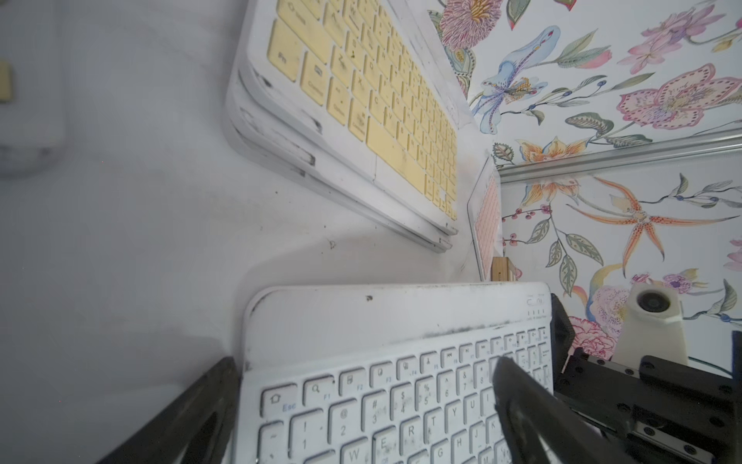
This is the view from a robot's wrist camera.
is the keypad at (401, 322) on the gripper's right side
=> yes
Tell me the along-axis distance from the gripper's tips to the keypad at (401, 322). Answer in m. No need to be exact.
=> 0.03 m
